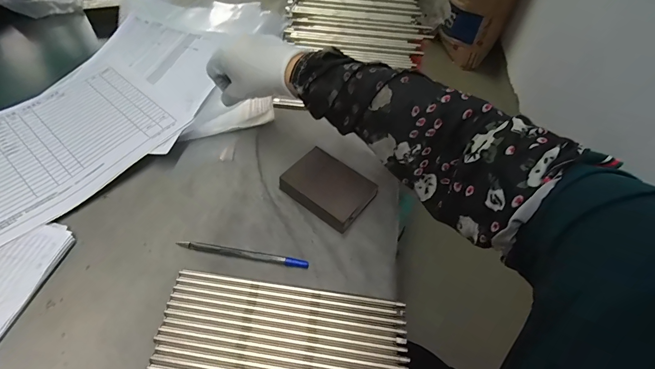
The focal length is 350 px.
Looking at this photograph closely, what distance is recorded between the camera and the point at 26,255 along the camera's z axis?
0.36 meters

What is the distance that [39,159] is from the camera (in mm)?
432

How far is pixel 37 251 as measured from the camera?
1.174ft

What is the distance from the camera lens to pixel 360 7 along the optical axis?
2.213ft

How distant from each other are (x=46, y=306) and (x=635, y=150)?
876 millimetres

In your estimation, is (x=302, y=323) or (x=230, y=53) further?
(x=230, y=53)

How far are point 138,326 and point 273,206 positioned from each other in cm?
17.7

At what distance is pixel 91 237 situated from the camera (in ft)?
1.25

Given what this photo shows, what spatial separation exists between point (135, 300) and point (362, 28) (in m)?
0.57

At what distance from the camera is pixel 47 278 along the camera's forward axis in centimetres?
34.7

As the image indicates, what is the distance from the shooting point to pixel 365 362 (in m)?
0.31

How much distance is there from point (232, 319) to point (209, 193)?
6.23 inches

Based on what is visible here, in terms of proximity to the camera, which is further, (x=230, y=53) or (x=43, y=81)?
(x=43, y=81)

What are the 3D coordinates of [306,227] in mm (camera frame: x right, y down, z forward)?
(-23, 48, 398)

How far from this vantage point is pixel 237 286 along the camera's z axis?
0.35 meters

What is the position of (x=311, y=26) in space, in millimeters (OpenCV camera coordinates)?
(-29, -292, 648)

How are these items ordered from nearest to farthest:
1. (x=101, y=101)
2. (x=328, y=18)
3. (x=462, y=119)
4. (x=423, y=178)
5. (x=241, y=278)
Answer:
(x=462, y=119) → (x=423, y=178) → (x=241, y=278) → (x=101, y=101) → (x=328, y=18)

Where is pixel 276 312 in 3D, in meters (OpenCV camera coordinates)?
(-0.048, 0.122, 0.336)

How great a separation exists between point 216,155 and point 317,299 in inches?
9.03

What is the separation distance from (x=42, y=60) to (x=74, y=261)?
567 mm

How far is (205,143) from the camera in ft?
1.52

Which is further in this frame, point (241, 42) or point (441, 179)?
point (241, 42)

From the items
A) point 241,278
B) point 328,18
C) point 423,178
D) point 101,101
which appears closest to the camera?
point 423,178
